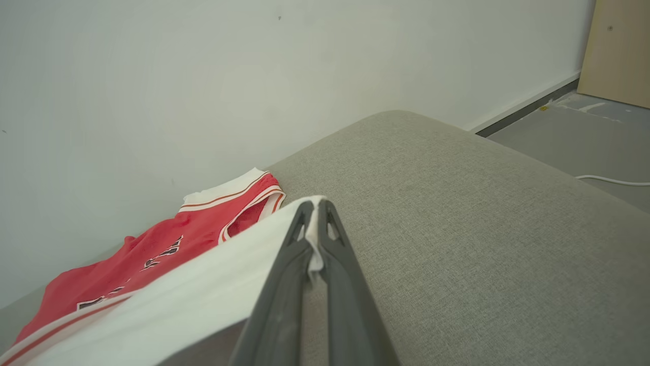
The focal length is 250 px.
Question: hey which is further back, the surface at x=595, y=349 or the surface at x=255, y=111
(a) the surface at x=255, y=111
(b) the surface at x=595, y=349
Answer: a

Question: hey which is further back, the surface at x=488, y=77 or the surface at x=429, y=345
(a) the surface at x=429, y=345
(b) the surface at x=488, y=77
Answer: b

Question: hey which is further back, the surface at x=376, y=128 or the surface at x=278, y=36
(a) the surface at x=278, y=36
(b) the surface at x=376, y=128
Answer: a

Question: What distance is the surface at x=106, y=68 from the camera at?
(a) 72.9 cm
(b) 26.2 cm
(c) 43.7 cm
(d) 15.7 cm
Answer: c

